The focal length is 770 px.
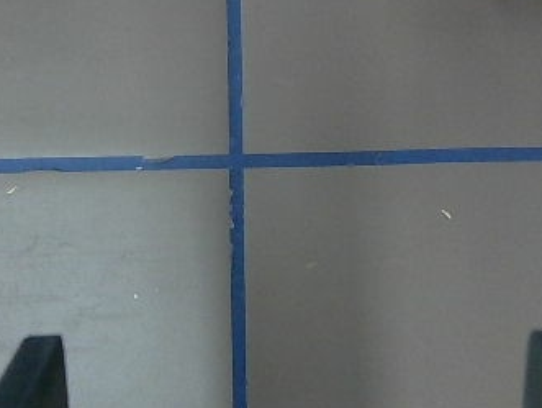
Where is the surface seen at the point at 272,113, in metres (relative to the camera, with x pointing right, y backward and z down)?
(0.001, -0.529, -0.062)

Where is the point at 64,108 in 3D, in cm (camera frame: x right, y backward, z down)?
(-14.1, -51.5, -6.5)

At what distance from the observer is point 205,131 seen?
525 mm

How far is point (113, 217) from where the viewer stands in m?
0.525

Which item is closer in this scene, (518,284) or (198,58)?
(198,58)

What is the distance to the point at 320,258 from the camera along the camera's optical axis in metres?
0.542

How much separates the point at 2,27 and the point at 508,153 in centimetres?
36.1

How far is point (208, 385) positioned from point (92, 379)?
0.081 meters

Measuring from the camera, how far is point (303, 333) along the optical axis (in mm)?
546

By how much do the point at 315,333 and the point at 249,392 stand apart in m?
0.062

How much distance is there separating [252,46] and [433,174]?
0.508 feet

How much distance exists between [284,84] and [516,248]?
0.203 meters

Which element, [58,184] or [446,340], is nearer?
[58,184]

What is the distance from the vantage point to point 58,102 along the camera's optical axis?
0.514 m

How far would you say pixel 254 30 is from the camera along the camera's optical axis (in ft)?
1.713

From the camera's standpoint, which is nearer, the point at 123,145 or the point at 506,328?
the point at 123,145

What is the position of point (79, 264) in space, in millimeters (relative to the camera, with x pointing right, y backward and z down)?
(-132, -526, 42)

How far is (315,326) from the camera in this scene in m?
0.546

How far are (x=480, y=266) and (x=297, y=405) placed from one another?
16.3 cm

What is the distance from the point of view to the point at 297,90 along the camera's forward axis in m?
0.529

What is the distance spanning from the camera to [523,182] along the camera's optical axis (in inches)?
21.68
